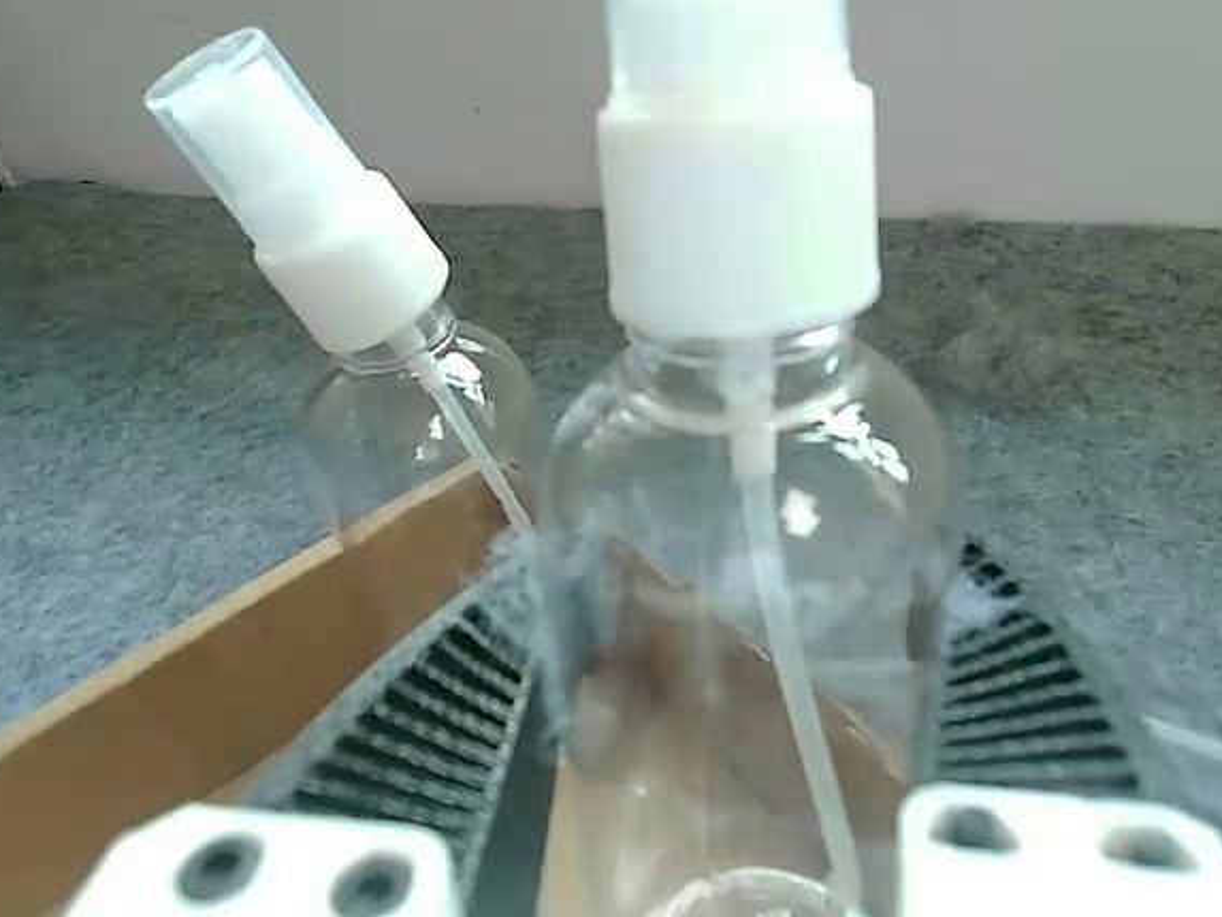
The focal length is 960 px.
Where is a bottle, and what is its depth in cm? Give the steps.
Position in the image: (425, 393)
Opposite edges: (243, 30), (442, 473)
Size in pixels = √((442 − 243)² + (473 − 30)²) = 486 px
Real size ≈ 7.1 cm
Depth = focal length × real size ÷ size in pixels = 960 × 7.1 ÷ 486 = 14.0 cm
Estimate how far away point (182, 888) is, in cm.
7.3
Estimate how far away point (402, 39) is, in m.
0.358
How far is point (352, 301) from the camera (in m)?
0.138
